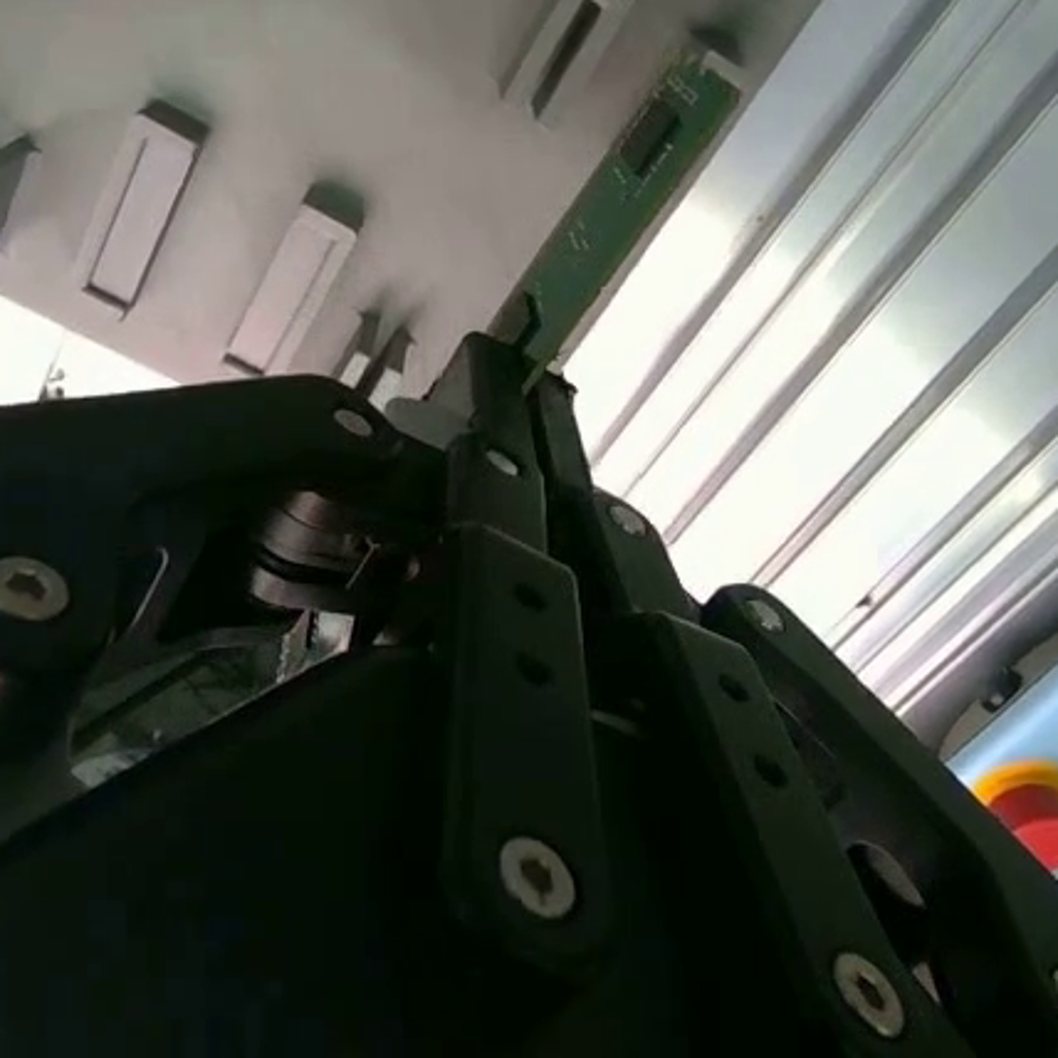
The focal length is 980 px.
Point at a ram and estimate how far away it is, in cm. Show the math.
Position in the image: (631, 201)
Endpoints: (539, 312), (714, 73)
Apparent size = sqrt((714 - 539)**2 + (312 - 73)**2) = 296 px
True size ~ 4.6 cm
Depth = focal length * true size / apparent size = 980 * 4.6 / 296 = 15.2 cm
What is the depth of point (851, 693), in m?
0.110
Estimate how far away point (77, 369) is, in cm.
30.8
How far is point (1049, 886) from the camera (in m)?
0.092
